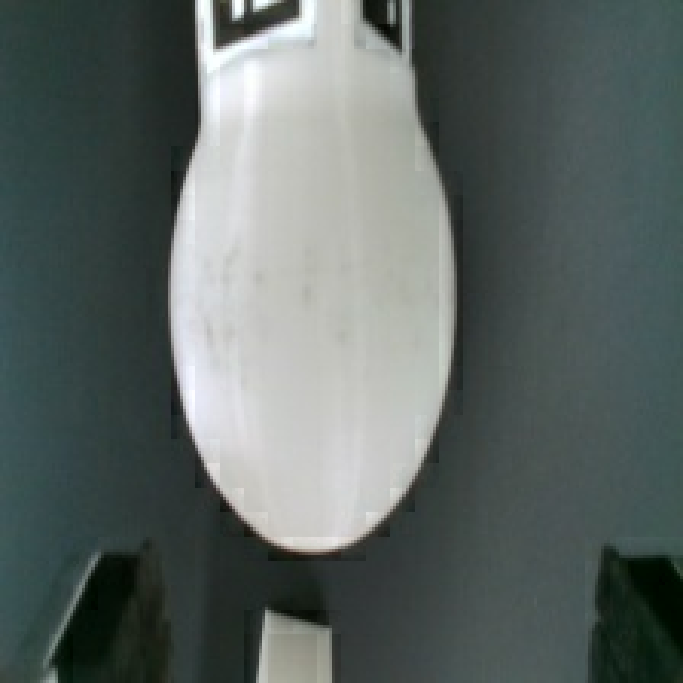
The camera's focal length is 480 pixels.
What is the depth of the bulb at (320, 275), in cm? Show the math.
Actual size ≈ 5.5 cm
Edges: (172, 275), (452, 275)
Size in the image = 452 − 172 = 280 px
Distance = focal length × actual size / size in the image = 480 × 5.5 / 280 = 9.4 cm
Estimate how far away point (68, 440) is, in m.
0.14
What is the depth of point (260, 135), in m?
0.09
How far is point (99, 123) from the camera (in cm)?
12.8
